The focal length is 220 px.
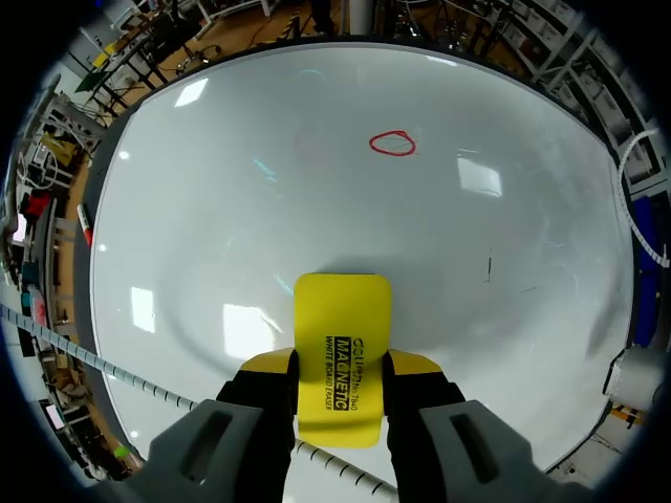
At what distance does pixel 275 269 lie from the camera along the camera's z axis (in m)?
0.14

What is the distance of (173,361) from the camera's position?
0.441ft

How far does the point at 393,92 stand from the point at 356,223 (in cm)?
12.5

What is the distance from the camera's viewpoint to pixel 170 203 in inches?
5.85

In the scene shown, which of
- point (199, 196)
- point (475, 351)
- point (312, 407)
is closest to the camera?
point (312, 407)

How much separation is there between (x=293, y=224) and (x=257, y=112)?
0.11m

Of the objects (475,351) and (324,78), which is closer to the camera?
(475,351)

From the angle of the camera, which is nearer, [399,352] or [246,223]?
[399,352]

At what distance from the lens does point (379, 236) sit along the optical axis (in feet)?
0.45

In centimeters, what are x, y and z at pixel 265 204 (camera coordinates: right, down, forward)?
(-5.1, -3.5, 14.2)

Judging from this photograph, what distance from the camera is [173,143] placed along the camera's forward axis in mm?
157

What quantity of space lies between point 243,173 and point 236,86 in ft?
0.39

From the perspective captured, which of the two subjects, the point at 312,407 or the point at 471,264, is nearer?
the point at 312,407

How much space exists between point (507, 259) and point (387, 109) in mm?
148

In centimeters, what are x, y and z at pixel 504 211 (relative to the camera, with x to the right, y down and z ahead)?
(12.5, -3.5, 13.3)

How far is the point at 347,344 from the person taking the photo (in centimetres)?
10.7

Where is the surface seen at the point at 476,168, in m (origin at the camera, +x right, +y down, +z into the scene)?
(0.104, -0.068, 0.137)

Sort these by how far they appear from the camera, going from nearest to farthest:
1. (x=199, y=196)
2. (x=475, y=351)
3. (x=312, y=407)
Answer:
(x=312, y=407)
(x=475, y=351)
(x=199, y=196)

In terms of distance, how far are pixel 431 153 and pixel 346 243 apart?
3.63 inches

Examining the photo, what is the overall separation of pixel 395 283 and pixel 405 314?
2.1 cm

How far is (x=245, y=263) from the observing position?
5.46 inches

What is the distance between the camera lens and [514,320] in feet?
0.41

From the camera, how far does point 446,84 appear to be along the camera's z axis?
0.15m
